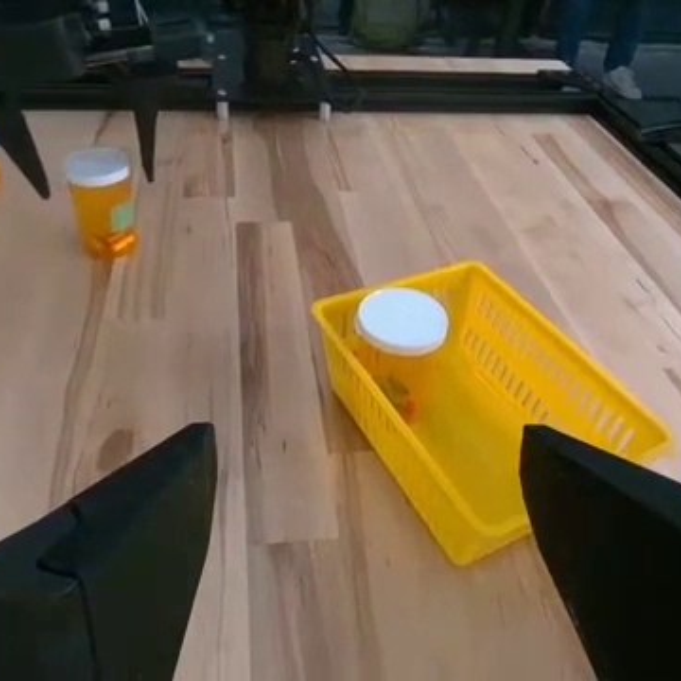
Left or right: where is the white cap located at (403, 314) relative to the jaws? Reply in plain English.

Right, that's it.

Along the approach direction, how far is the yellow basket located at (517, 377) past the fingertips? Roughly is fine. Reply in plain English.

0.22 m.

Tool tip moves 0.42 m along its heading. Still short of the white cap located at (403, 314) afterwards? (yes/no)

no

Which way should I jog the tool to line it up with the yellow basket, left or right? Reply in plain English.

Right!

